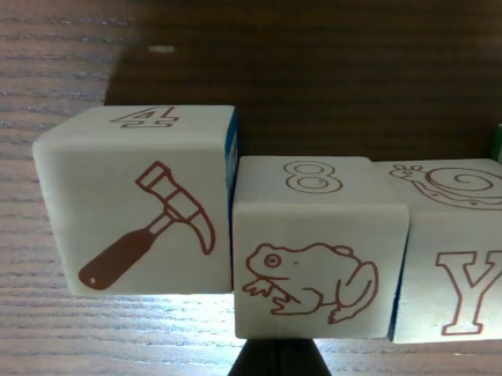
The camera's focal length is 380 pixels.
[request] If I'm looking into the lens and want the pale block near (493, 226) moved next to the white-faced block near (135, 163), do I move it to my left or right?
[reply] Right.
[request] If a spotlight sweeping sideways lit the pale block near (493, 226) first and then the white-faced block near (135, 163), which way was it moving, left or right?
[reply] Left.
